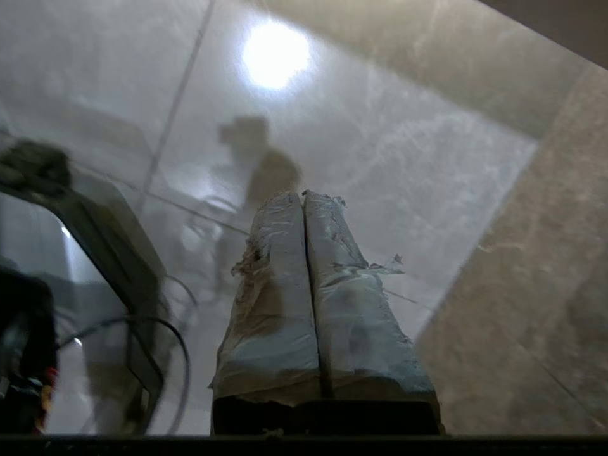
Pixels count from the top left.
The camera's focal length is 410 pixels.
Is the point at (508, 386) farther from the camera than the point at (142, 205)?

no

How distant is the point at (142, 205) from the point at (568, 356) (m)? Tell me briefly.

Close to 0.636m.

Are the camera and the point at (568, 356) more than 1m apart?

no

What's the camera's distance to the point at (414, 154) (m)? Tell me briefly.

Around 0.680m.

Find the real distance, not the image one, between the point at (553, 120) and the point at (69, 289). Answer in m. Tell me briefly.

Best guess: 0.742m.

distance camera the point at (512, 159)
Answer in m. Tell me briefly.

0.694m, roughly.

